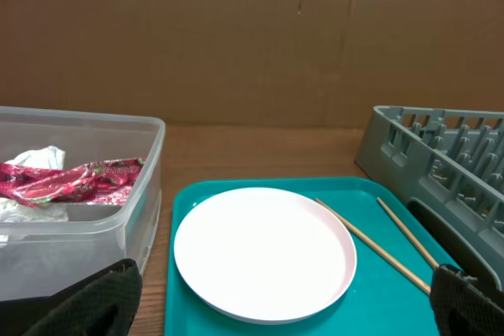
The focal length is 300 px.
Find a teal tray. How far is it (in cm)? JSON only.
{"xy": [383, 306], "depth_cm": 29.1}
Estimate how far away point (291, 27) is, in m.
0.553
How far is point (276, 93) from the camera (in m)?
0.612
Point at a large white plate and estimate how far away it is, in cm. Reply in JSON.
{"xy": [266, 255], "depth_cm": 32.2}
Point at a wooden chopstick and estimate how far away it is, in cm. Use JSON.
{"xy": [371, 243], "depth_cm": 35.9}
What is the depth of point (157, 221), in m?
0.337
